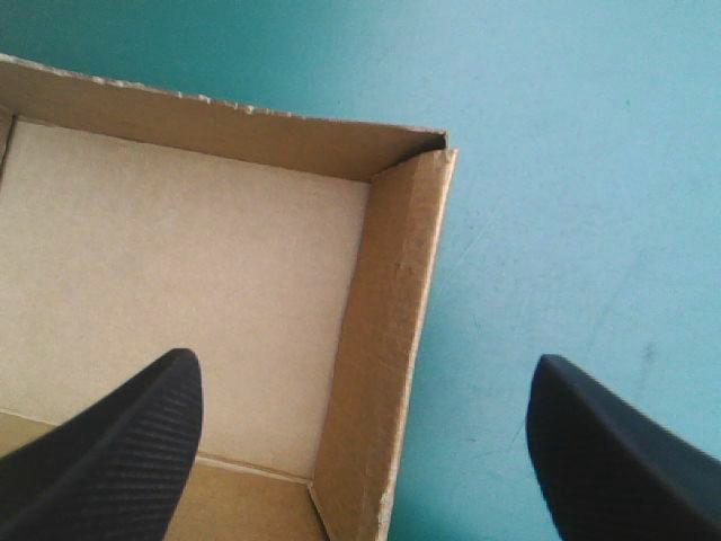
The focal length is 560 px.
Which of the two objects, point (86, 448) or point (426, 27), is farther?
point (426, 27)

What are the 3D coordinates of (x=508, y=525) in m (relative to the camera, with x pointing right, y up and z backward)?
(0.081, -0.152, -0.304)

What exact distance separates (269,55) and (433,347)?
19.7 centimetres

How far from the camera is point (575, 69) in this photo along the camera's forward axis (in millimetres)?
323

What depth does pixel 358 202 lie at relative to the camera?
317 mm

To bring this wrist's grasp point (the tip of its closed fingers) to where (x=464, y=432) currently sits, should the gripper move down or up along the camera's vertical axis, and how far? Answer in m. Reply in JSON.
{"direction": "down", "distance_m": 0.072}

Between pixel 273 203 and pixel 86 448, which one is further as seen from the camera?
pixel 273 203

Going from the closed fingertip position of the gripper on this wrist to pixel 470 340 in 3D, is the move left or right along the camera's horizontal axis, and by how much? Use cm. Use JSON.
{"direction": "right", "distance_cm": 6.1}

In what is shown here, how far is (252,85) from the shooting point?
0.33 meters

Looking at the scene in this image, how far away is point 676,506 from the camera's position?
6.9 centimetres

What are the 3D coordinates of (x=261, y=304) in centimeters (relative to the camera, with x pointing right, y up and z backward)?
(-5.6, -3.5, -31.9)

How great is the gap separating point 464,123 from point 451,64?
3.6 centimetres

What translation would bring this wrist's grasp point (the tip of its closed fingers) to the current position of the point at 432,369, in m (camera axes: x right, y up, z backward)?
(0.040, -0.038, -0.191)

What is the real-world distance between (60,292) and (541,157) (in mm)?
286

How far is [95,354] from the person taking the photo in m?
0.32

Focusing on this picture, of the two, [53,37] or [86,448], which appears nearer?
[86,448]

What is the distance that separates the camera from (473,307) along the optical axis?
31.5 cm

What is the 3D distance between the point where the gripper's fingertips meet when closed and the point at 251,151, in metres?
0.20

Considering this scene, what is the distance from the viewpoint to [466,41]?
328 millimetres

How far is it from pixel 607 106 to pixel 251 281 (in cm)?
22.6

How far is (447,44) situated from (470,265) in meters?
0.13

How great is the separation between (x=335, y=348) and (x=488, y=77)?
18.0 cm

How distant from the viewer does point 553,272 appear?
313 millimetres

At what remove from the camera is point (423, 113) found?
1.069 feet

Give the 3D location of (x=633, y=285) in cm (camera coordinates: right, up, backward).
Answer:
(15.1, -2.3, -31.0)
